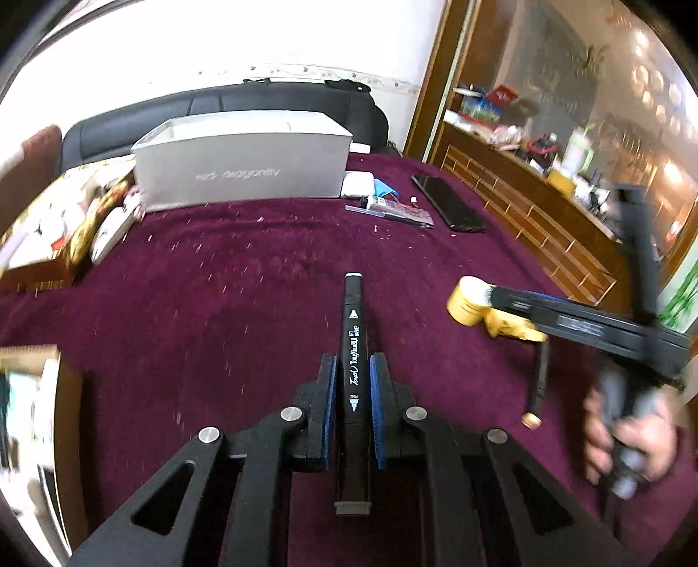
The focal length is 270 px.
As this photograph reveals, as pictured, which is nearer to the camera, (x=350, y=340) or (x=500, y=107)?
(x=350, y=340)

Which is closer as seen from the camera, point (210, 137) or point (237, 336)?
point (237, 336)

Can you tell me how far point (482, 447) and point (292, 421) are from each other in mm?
58

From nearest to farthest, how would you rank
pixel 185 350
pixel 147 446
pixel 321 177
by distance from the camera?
pixel 147 446, pixel 185 350, pixel 321 177

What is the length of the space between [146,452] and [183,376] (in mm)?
65

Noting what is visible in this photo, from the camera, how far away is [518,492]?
4.2 centimetres

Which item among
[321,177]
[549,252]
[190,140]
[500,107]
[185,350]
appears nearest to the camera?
[185,350]

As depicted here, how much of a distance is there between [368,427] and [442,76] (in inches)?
66.49

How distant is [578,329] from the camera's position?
0.112 m

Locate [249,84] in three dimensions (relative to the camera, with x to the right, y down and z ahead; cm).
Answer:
(-50.1, -104.9, 95.4)

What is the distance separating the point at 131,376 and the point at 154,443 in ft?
0.187

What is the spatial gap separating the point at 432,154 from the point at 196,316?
4.599 ft

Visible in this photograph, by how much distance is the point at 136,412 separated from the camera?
130 millimetres

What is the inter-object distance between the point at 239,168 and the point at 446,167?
45.28 inches

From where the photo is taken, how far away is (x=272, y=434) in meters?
0.068

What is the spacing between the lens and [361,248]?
299 millimetres

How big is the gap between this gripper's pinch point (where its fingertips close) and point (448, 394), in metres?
0.109

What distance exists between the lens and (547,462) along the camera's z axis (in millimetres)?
153

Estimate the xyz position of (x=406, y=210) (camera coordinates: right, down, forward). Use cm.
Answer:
(8.1, -12.1, 36.5)

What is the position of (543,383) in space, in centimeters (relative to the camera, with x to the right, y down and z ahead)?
(18.4, 8.4, 19.7)

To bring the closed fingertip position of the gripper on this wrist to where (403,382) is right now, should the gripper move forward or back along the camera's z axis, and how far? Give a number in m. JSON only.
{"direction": "forward", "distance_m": 0.065}

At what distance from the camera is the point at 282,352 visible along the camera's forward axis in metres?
0.194

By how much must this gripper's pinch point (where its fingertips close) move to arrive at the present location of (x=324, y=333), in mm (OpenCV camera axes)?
(-20, -4, 82)

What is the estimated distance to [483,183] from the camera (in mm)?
934

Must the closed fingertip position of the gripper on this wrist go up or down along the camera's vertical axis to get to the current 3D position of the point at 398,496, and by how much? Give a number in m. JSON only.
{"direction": "down", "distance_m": 0.094}

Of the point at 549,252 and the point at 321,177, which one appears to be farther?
the point at 549,252

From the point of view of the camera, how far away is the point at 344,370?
11.1cm
